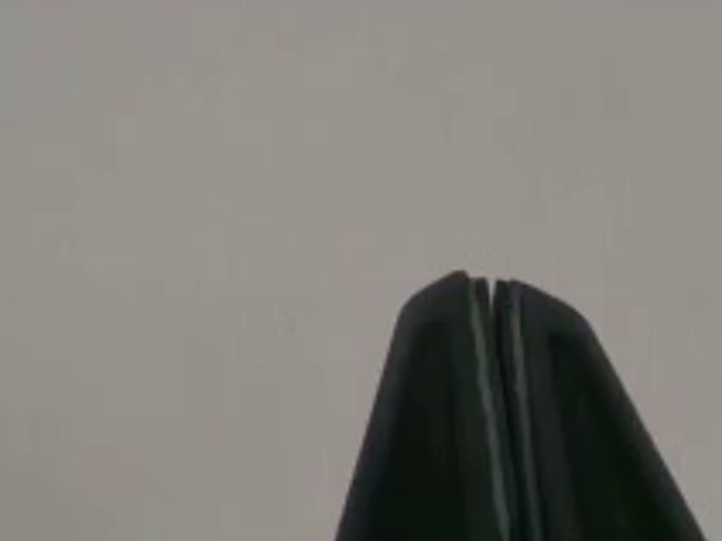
Q: Give me the range from the camera to the surface at (159, 268). (in cm)
A: 36.0
Q: What is the depth value of the surface at (436, 101) (cm)?
A: 41.0
Q: Give the depth of the surface at (662, 42) relative to the camera. (in cm)
A: 42.6
Q: i need the depth for the surface at (46, 450)
(in cm)
A: 31.7
Q: Tell me the distance from the viewpoint to the surface at (159, 378). (in cm)
A: 33.2
Q: What's the depth of the surface at (405, 275) in this frame (cm)?
A: 35.4
Q: How far is the surface at (261, 416) from where the picture was taken (cm)?
A: 32.1
